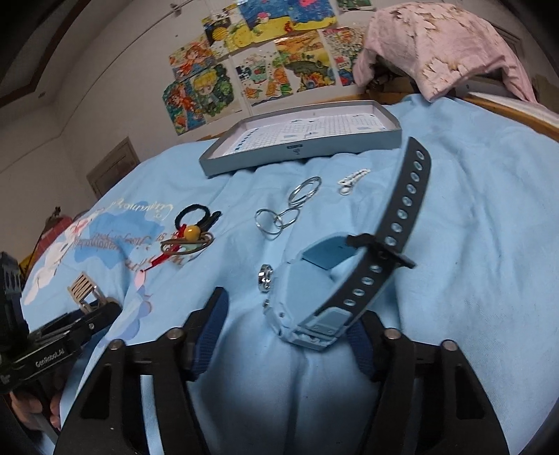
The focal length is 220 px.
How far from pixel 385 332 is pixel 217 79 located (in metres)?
1.42

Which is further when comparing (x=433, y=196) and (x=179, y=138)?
(x=179, y=138)

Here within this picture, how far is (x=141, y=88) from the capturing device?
1023mm

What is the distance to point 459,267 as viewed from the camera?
0.277ft

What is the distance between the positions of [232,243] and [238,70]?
1269 mm

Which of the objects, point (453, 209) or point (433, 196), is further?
point (433, 196)

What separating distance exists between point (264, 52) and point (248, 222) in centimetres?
123.1

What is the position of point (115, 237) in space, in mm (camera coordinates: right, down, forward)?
(-269, 2, 275)

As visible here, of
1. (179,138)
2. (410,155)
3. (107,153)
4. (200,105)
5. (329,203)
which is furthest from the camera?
(107,153)

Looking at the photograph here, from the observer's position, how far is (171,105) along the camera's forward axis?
1.12 meters

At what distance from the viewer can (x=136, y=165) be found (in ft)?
4.66

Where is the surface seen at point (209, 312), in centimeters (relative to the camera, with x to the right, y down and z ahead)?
(-3.2, 3.4, 8.9)

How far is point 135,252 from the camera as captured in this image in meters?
0.26

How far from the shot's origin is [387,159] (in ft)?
0.73

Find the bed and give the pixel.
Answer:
(471,245)

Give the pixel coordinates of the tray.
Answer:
[300,150]

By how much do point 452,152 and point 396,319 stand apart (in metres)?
0.19

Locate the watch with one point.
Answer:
(335, 276)

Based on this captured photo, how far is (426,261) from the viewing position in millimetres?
99

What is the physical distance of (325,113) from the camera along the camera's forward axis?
1.502 feet
